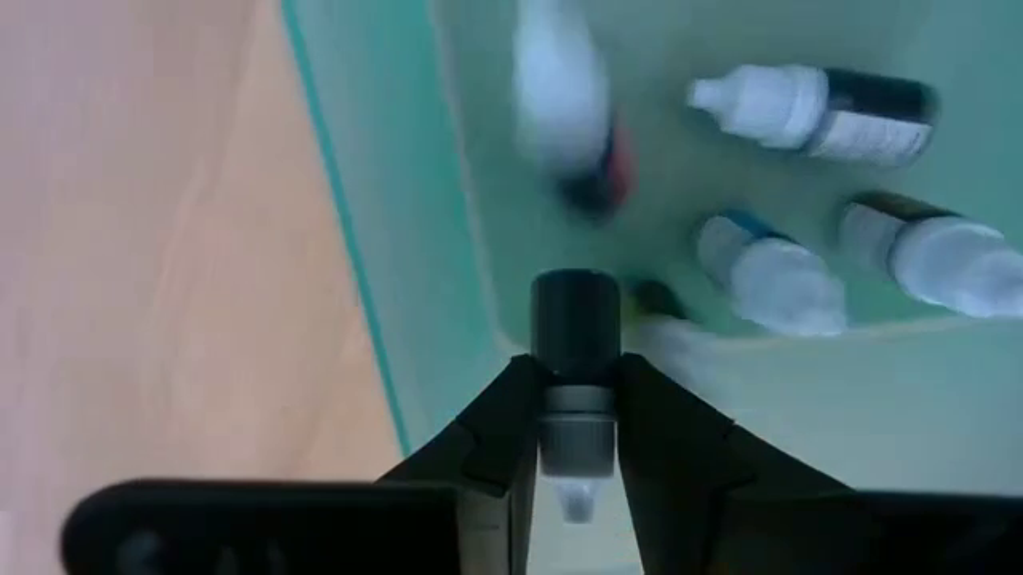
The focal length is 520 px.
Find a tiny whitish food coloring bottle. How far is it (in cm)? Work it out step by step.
Location: (839, 114)
Endpoints: (691, 91), (931, 129)
Span in pixels = sqrt((931 - 691)^2 + (129 - 91)^2) = 243 px
Actual span: about 4.8 cm
Distance from the camera = focal length * actual span / span in pixels = 520 * 4.8 / 243 = 10.3 cm
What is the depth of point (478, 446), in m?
0.07
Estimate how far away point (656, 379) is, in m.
0.09
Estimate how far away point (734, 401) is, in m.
0.15
